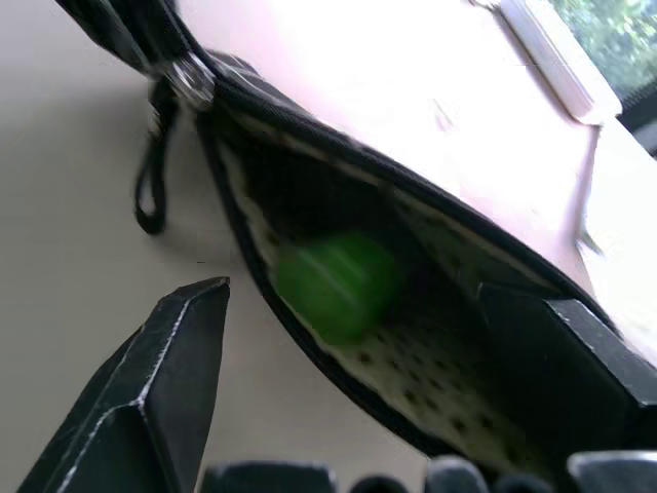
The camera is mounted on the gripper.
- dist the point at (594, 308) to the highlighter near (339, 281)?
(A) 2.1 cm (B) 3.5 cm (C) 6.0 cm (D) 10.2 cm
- (C) 6.0 cm
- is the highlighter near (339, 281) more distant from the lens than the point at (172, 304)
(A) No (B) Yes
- (B) Yes
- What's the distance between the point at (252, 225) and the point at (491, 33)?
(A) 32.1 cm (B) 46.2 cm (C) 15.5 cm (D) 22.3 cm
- (B) 46.2 cm
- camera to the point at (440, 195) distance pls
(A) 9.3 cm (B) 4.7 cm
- (A) 9.3 cm
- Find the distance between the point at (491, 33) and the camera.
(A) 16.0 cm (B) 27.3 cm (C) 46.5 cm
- (C) 46.5 cm
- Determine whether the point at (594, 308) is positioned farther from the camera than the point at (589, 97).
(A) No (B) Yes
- (A) No
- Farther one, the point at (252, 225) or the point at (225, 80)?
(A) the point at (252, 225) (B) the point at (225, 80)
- (A) the point at (252, 225)
